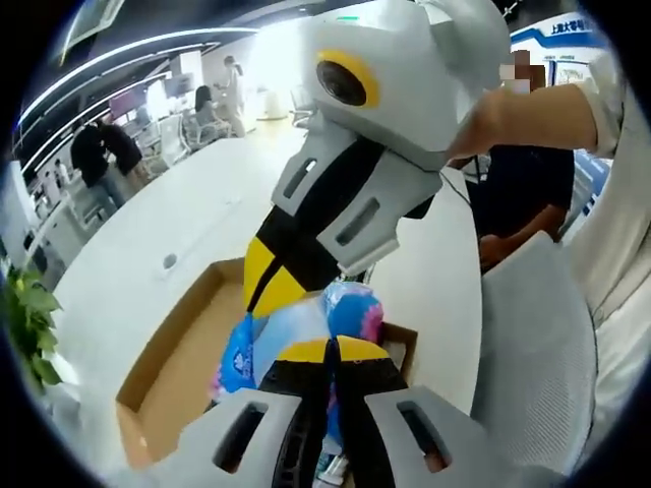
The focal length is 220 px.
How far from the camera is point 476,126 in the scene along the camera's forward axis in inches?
3.58

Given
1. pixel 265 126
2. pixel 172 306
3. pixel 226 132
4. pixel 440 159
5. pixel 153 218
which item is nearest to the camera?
pixel 440 159

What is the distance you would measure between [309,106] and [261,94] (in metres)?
2.156

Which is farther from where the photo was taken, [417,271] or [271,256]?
[417,271]

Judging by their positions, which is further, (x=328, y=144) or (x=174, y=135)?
(x=174, y=135)

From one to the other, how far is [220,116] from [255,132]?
0.829 m

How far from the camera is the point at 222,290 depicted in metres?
0.301

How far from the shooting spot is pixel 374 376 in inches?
2.62

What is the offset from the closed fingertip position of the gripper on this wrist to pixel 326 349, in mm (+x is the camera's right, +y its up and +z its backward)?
(-1, -1, 30)

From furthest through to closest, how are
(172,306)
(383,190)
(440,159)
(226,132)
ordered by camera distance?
(226,132)
(172,306)
(383,190)
(440,159)

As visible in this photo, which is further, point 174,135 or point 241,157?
point 174,135

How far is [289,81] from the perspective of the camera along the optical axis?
3654mm

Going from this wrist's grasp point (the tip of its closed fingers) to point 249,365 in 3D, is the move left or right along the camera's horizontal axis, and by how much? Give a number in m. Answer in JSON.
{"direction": "left", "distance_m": 0.046}

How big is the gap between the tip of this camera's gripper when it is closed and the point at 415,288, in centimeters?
24.7

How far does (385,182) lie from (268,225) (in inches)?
2.68

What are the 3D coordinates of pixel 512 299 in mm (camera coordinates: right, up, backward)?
(292, -93, -251)

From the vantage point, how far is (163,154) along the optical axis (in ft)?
5.261

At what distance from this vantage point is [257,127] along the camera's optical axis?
369.3 cm

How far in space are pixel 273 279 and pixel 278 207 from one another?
40mm

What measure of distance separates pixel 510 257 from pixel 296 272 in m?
0.380

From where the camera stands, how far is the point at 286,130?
11.094 feet

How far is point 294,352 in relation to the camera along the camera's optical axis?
87 millimetres

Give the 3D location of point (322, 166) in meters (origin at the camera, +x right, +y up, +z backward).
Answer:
(-0.006, 0.041, -0.111)

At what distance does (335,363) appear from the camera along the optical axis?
0.087 metres

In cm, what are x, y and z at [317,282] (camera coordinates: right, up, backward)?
(-0.8, -2.0, -10.7)

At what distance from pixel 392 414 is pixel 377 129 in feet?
0.336

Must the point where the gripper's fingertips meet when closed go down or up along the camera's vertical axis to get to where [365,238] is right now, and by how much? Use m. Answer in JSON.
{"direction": "up", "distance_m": 0.052}
